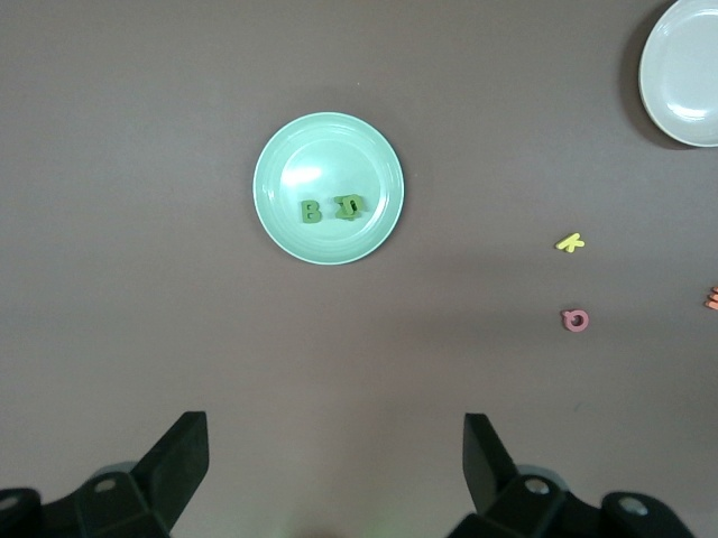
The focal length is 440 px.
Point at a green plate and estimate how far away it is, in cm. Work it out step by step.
Position in the image: (328, 174)
Edges: (328, 112), (328, 263)
Size in pixels = 263 - 112 = 151 px
Physical size ≈ 19.9 cm
Distance from the camera = focal length × physical size / size in pixels = 440 × 19.9 / 151 = 58.0 cm
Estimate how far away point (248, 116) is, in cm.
58.4
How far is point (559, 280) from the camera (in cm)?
62.5
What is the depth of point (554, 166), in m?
0.599
